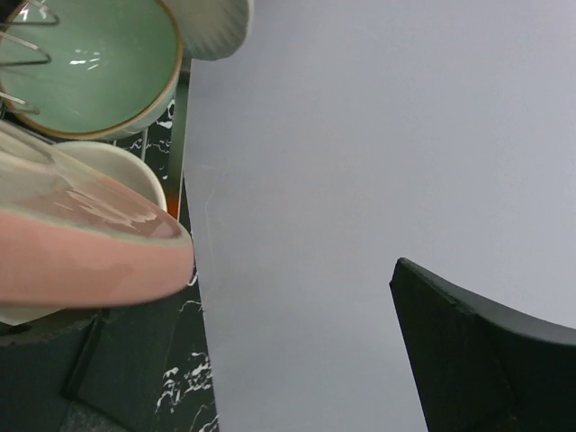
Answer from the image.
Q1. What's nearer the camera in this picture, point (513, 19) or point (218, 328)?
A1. point (513, 19)

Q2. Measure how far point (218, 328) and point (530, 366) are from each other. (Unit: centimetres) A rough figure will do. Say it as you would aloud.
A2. forty-seven centimetres

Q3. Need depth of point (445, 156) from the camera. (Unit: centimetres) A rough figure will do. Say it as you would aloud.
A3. thirty-six centimetres

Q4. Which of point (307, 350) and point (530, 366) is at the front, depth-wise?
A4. point (530, 366)

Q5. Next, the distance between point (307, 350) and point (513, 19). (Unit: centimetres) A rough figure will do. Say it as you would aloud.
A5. forty-two centimetres

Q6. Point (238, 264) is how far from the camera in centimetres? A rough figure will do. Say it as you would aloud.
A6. forty-seven centimetres

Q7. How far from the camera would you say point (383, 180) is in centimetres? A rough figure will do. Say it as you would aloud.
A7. thirty-nine centimetres

